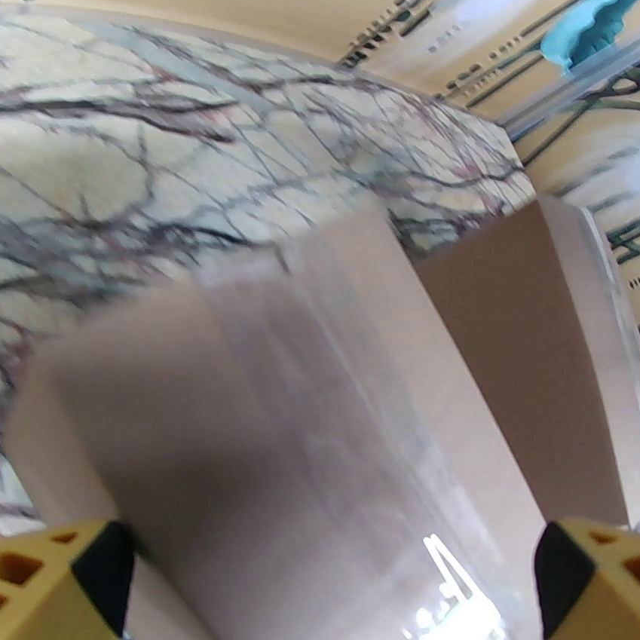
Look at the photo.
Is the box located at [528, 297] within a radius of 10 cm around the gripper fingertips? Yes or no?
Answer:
no
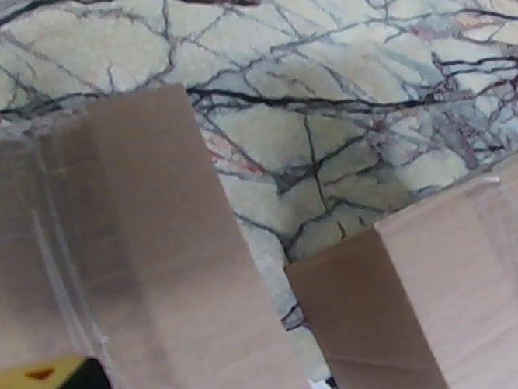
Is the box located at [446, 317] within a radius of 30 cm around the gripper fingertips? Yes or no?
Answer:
yes
